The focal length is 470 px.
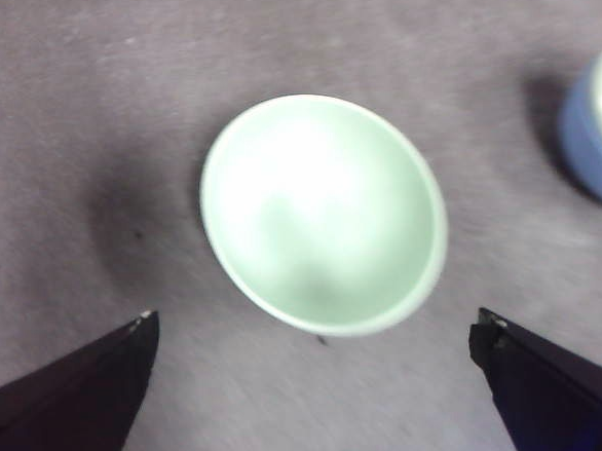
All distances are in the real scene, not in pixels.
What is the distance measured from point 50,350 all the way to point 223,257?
103 millimetres

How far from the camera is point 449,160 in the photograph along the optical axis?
35.7 cm

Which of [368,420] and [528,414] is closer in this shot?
[528,414]

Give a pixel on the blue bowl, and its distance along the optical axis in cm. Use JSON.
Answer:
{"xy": [590, 150], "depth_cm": 33.8}

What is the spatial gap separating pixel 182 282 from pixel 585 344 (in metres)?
0.28

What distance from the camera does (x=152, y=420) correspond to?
248mm

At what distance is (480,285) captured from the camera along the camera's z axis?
1.070 ft

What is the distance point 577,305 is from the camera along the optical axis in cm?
34.1

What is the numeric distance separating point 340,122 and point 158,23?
0.15 meters

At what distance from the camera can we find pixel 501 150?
37.4 cm

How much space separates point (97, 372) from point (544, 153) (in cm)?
38.8

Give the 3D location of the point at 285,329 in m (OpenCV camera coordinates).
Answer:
(-0.010, 0.063, 0.282)

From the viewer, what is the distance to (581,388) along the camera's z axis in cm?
8.6

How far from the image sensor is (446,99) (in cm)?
37.8

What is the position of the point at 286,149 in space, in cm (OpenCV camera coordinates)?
(-0.9, -4.8, 29.7)

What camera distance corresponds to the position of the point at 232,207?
0.27 metres

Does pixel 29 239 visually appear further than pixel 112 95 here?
No

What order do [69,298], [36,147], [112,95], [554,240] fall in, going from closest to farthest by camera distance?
1. [69,298]
2. [36,147]
3. [112,95]
4. [554,240]
